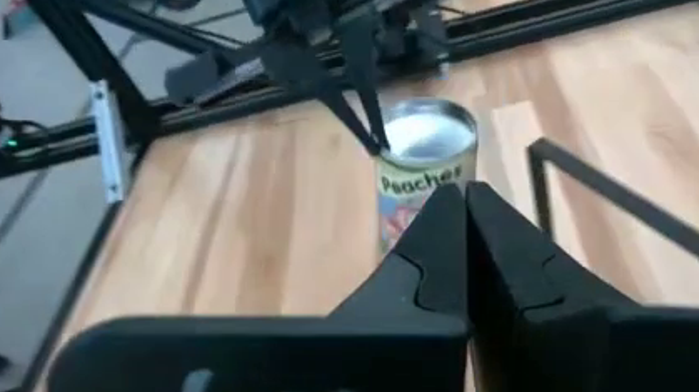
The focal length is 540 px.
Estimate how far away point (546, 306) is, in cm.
6.1
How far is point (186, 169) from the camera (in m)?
0.68
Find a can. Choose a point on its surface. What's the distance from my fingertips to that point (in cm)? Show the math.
Where the fingertips would meet: at (452, 210), depth ≈ 10.9 cm
Can: at (426, 160), depth ≈ 32.4 cm
Ahead = object depth − fingertip depth = 32.4 − 10.9 = 21.5 cm
Right of the fingertips ≈ 0.5 cm
Down from the fingertips ≈ 0.7 cm
Total distance = √(ahead² + right² + down²) = √(21.5² + 0.5² + 0.7²) = 21.5 cm
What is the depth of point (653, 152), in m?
0.50
